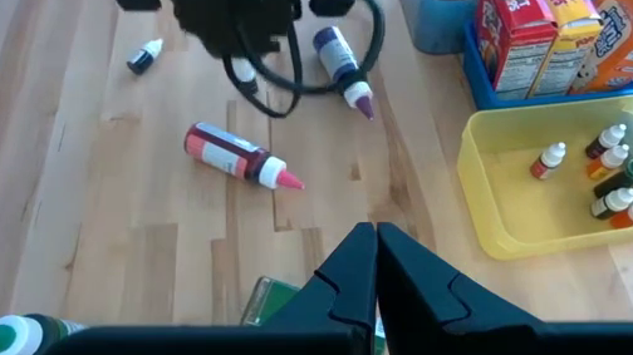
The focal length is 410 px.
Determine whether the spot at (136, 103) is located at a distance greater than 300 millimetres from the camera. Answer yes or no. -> Yes
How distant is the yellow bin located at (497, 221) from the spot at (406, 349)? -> ~269 millimetres
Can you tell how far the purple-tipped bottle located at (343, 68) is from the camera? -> ~423 millimetres
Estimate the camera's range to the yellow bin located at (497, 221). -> ~313 millimetres
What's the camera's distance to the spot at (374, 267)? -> ~78 millimetres
